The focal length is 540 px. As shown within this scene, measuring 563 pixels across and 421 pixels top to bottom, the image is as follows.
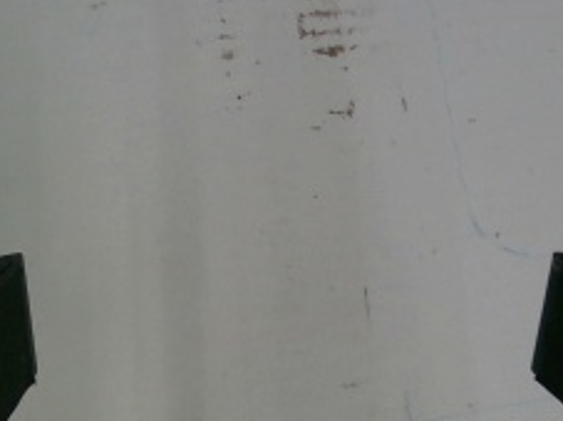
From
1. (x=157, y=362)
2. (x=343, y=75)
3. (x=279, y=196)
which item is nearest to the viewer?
(x=157, y=362)

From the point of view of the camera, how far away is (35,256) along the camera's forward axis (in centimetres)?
22.9

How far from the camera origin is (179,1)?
0.273 m

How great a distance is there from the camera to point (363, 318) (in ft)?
0.855

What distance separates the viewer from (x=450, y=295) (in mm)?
275

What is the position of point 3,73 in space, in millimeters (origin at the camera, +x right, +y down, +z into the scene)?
(-129, -64, 243)

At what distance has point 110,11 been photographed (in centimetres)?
26.3

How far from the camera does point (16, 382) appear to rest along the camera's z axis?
84mm

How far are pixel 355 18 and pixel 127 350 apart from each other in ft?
0.678

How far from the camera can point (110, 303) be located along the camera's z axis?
232mm

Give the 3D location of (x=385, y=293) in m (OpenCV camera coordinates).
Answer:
(0.050, 0.041, 0.266)

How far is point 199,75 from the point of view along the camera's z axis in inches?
10.52

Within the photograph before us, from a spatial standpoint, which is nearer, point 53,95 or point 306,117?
point 53,95

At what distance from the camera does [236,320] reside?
0.245 m

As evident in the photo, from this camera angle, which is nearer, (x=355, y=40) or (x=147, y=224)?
(x=147, y=224)

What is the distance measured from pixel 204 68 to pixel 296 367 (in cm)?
15.2

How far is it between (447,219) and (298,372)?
0.110m

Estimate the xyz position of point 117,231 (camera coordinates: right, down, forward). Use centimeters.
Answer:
(-7.5, 1.0, 24.0)

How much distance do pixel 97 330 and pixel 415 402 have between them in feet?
0.498

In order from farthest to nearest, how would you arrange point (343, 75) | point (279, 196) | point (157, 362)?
point (343, 75) → point (279, 196) → point (157, 362)

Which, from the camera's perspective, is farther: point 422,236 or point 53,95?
point 422,236

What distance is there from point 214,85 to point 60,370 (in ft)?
0.497

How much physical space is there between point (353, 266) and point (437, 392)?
0.073 meters
